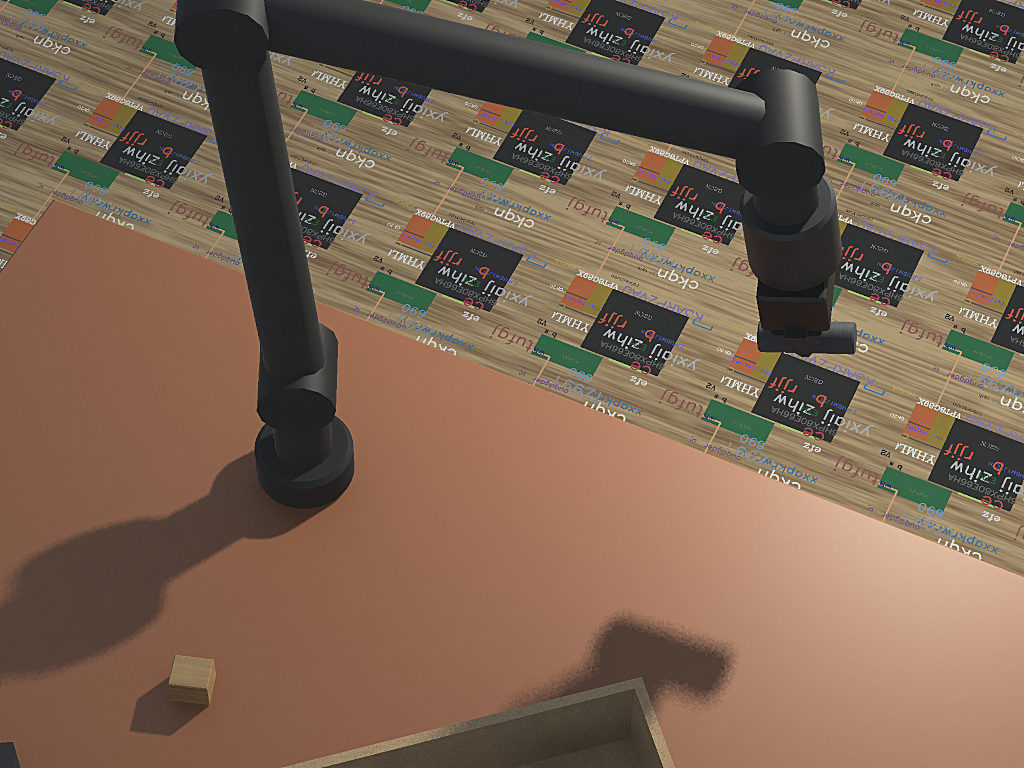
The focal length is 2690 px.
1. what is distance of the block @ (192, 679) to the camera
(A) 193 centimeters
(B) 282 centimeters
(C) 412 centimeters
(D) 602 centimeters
A
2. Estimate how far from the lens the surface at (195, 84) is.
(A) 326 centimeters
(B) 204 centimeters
A
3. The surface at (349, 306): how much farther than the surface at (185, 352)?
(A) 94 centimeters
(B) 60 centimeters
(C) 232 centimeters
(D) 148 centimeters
A
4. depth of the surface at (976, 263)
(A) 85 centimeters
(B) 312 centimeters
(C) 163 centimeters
B
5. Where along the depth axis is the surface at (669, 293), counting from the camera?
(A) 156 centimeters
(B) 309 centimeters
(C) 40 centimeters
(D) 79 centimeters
B
